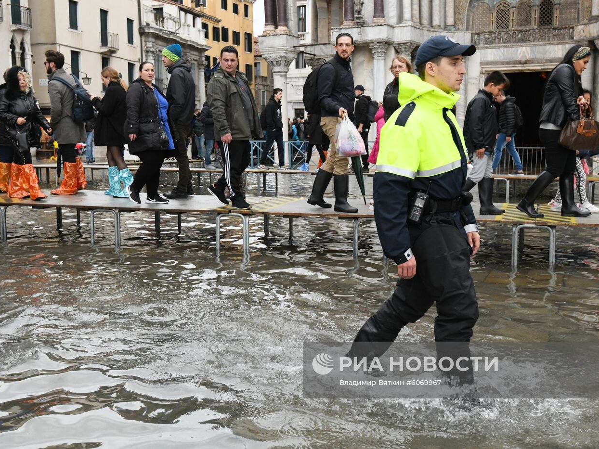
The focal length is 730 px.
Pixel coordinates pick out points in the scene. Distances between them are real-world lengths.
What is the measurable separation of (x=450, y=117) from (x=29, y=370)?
3.10m

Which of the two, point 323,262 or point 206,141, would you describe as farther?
point 206,141

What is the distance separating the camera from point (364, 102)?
16664 millimetres

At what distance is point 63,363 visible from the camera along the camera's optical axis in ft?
15.9

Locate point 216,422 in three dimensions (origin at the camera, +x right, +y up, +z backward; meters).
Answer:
(-0.45, -1.07, -3.92)

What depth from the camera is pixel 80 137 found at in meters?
10.3

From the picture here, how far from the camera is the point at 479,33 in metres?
24.5

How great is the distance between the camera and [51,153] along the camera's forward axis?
29.5 metres

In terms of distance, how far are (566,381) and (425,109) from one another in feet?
6.34

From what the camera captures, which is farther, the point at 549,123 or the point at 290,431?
the point at 549,123

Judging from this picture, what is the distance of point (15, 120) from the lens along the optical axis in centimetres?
974

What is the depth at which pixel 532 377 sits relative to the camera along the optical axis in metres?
4.51

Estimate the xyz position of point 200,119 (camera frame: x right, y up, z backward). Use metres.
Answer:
(-3.10, 3.28, -22.72)

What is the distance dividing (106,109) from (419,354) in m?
6.27

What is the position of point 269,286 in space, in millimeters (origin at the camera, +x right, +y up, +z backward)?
(-291, -601, -7025)

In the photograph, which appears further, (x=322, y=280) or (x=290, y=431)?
(x=322, y=280)

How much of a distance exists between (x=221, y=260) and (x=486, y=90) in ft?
12.2

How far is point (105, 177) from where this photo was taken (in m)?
21.1

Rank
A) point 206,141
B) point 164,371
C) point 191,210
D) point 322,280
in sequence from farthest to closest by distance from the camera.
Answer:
point 206,141
point 191,210
point 322,280
point 164,371

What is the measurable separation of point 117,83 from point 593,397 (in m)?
7.46

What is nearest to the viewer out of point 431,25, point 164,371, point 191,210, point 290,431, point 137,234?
point 290,431

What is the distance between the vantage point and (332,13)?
1122 inches

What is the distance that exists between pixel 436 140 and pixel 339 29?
2156cm
